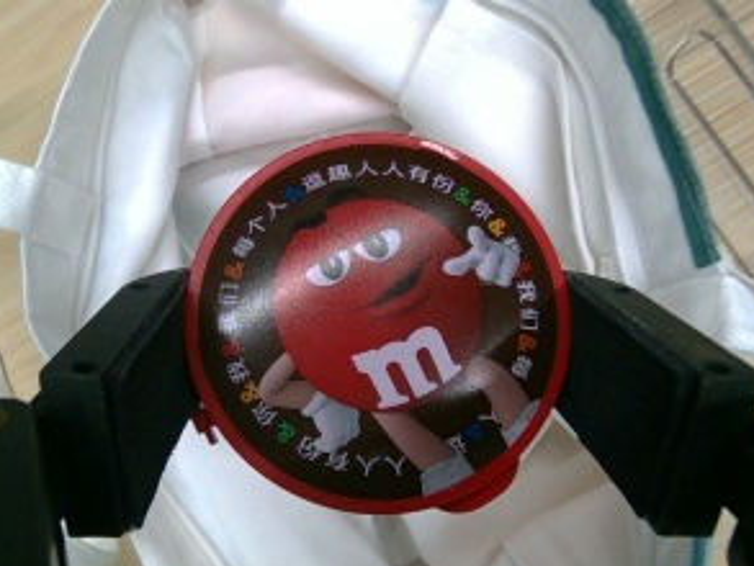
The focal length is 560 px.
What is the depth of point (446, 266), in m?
0.093
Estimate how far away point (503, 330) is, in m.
0.093
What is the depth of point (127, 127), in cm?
22.7
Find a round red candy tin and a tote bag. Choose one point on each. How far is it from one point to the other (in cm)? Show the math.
Round red candy tin: pixel (377, 304), depth ≈ 9.1 cm
Tote bag: pixel (209, 83), depth ≈ 25.7 cm
Offset in the image plane ≈ 12.2 cm
Depth offset = 25.7 - 9.1 = 16.6 cm
Straight-line distance = sqrt(offset in the image plane^2 + depth offset^2) = sqrt(12.2^2 + 16.6^2) = 20.6 cm
